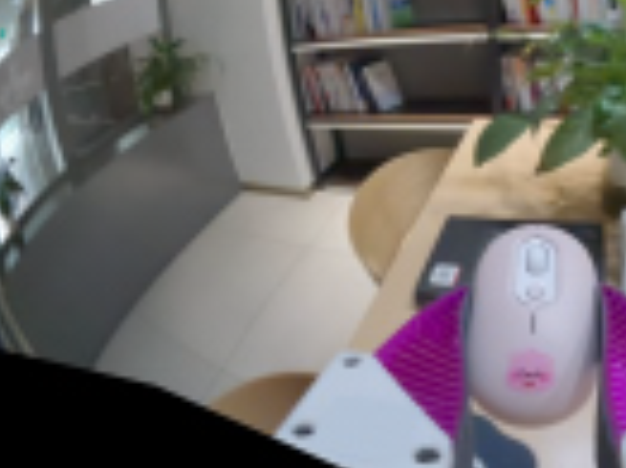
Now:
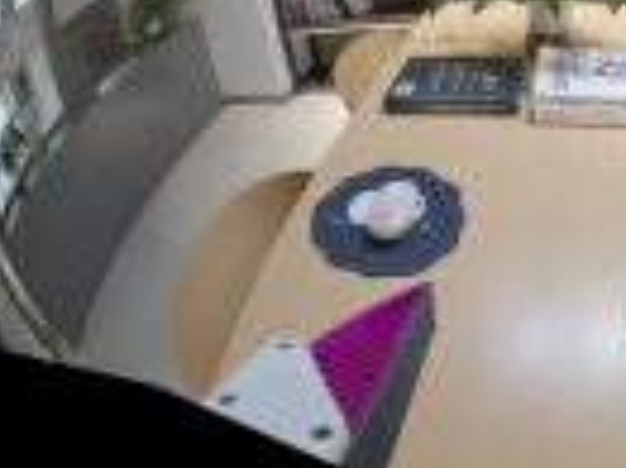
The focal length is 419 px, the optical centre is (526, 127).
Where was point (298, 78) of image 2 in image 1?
[320, 173]
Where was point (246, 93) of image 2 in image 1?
[263, 182]
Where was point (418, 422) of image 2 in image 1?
out of view
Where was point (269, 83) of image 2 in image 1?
[288, 175]
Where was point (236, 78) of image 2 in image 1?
[252, 165]
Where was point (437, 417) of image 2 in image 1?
out of view
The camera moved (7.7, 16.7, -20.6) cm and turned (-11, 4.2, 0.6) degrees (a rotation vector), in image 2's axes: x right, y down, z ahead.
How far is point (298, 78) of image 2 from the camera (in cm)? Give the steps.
Same point in image 1: (320, 173)
Lens distortion: too large to triangulate
Depth: about 240.1 cm
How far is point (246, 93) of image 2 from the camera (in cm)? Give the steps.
Same point in image 1: (263, 182)
Lens distortion: too large to triangulate
Depth: about 229.1 cm
